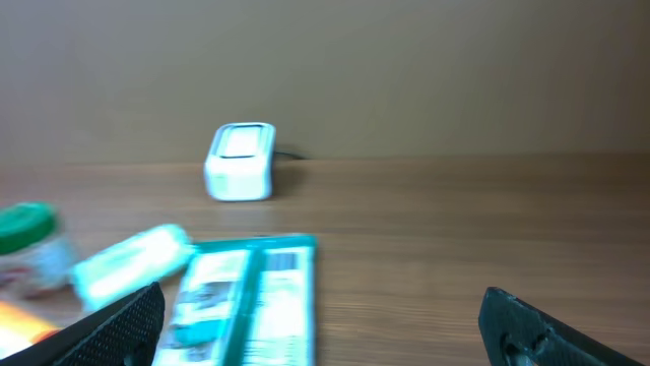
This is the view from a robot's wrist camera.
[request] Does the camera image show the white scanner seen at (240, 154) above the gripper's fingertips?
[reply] Yes.
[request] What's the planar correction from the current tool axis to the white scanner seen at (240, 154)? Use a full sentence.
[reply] The sideways and vertical offset from the gripper's axis to the white scanner seen at (240, 154) is 12.8 cm to the left and 9.9 cm down.
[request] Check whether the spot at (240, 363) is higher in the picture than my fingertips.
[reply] No.
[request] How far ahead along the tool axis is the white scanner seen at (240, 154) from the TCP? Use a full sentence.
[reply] Moving straight along its axis, the tool tip reaches the level of the white scanner seen at (240, 154) after 40.5 cm.
